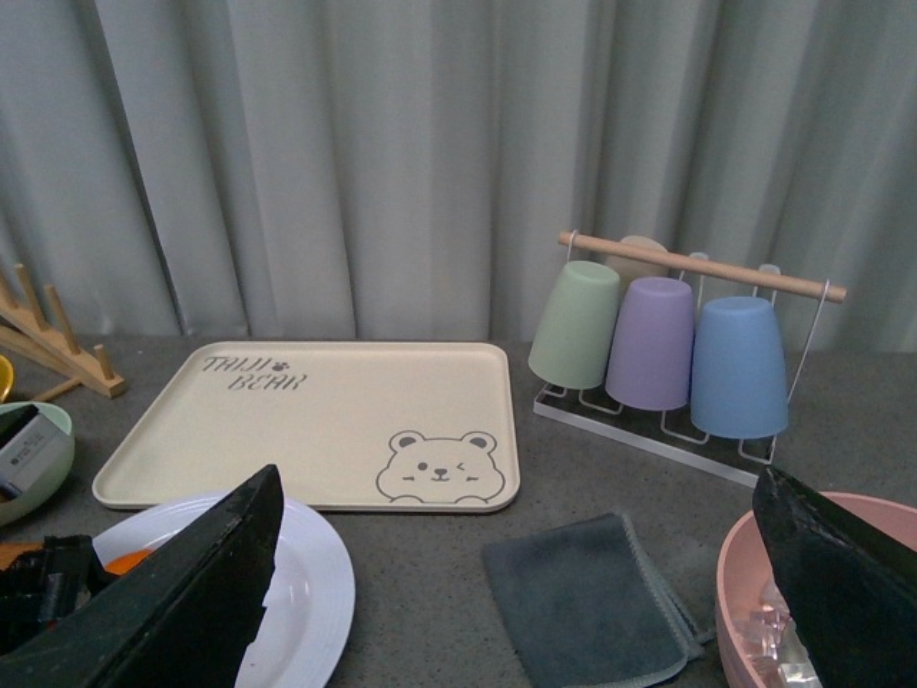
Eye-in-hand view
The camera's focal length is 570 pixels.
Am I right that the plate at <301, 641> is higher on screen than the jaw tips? no
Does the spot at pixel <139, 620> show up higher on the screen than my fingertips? no
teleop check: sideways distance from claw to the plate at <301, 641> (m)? 0.110m to the left
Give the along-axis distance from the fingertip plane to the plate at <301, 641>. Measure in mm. 147mm
